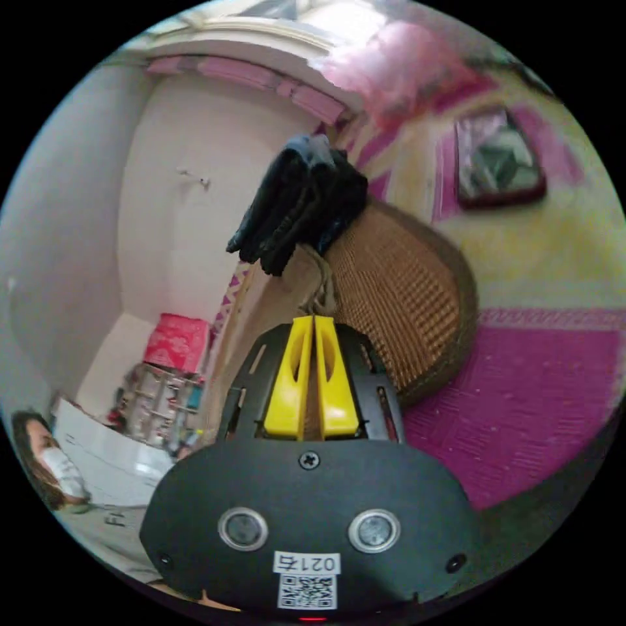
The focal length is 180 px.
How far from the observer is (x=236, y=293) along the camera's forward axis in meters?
2.395

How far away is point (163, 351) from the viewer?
2254mm

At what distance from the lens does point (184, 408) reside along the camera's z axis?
2.232m

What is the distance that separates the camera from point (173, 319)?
256.6 centimetres

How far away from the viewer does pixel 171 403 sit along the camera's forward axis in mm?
2158

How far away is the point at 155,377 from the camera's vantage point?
2.204 meters

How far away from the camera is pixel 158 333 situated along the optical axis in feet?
7.676

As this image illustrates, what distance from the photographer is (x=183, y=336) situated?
251.0cm
